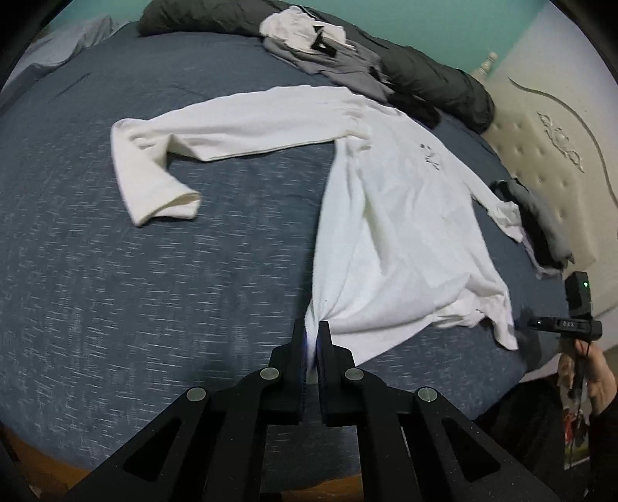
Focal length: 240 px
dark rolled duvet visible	yes
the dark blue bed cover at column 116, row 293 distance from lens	13.6 cm
